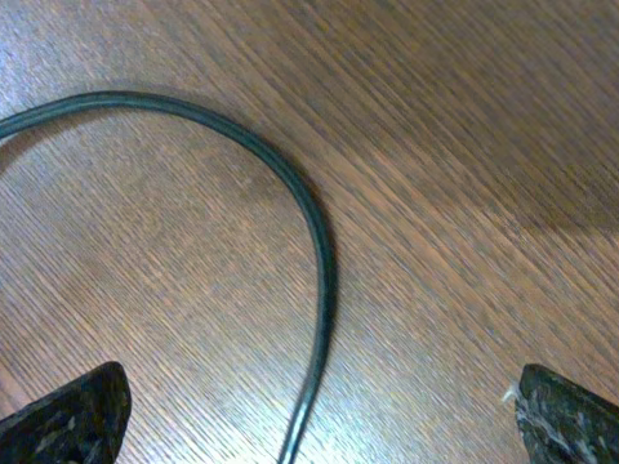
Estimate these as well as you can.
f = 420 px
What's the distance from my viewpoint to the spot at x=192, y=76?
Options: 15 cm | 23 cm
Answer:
15 cm
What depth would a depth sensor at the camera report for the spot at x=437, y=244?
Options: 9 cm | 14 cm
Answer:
14 cm
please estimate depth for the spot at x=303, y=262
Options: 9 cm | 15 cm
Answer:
15 cm
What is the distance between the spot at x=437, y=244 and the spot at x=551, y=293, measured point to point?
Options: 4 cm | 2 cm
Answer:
4 cm
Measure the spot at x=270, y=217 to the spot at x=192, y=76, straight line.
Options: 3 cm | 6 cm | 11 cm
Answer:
6 cm
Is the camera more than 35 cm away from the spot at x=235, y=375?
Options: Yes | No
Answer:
No
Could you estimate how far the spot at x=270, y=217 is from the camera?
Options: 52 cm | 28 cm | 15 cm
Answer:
15 cm
